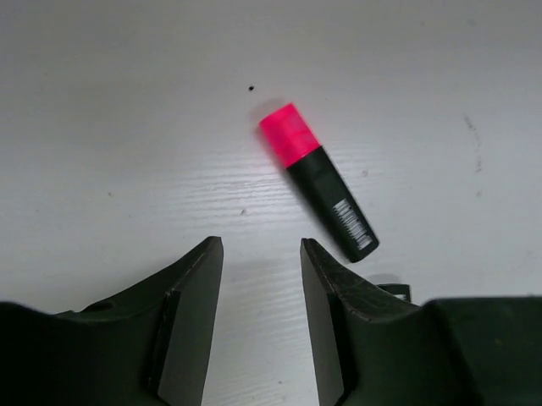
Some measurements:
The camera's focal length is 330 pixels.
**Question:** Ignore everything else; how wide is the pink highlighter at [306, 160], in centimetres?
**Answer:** 2.5 centimetres

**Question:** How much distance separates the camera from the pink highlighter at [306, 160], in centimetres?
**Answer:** Somewhere near 19.6 centimetres.

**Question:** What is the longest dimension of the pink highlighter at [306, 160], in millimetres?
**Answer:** 103 millimetres, roughly.

